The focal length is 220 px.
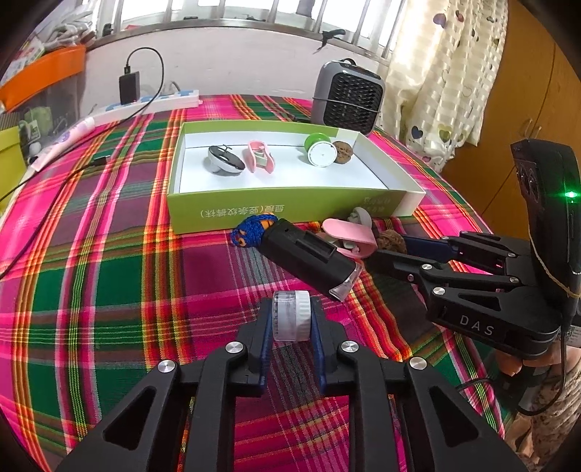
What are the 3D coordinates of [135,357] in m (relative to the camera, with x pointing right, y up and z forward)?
(-0.085, -0.061, 0.090)

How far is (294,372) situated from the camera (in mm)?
107

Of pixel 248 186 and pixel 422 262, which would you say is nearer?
pixel 422 262

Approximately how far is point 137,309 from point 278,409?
9.8cm

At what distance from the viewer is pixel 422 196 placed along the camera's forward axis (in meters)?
0.206

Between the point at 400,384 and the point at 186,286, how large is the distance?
12.4 centimetres

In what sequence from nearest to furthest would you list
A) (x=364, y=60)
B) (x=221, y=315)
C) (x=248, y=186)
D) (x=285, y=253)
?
(x=221, y=315) < (x=285, y=253) < (x=248, y=186) < (x=364, y=60)

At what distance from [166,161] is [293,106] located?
354mm

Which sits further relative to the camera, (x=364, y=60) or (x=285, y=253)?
(x=364, y=60)

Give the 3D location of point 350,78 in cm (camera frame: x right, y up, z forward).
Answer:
(9.0, 25.4, 26.0)

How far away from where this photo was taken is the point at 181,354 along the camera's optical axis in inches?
3.91

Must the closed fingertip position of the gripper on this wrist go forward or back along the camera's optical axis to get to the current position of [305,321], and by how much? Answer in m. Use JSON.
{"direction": "back", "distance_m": 0.026}

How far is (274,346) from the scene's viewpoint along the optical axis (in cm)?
11.5

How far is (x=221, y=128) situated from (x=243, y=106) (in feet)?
0.711

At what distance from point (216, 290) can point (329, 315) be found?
7.1 centimetres

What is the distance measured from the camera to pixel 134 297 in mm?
112

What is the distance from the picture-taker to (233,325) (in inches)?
4.63

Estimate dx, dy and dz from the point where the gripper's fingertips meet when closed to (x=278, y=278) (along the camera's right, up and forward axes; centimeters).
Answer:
(-0.7, 1.4, 1.4)

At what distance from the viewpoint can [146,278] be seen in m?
0.122

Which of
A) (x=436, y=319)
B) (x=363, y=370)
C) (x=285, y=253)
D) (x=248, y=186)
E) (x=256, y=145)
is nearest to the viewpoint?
(x=363, y=370)

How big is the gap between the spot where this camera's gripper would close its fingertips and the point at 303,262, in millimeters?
27

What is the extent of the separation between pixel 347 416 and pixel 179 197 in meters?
0.161

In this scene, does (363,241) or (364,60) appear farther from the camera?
(364,60)

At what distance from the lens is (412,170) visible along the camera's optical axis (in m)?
0.333

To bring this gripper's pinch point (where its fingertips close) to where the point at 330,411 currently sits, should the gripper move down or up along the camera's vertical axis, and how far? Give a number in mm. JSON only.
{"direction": "down", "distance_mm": 53}

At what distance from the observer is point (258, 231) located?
145mm

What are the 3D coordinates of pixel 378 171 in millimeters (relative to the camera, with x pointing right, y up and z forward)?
(115, 98, 265)
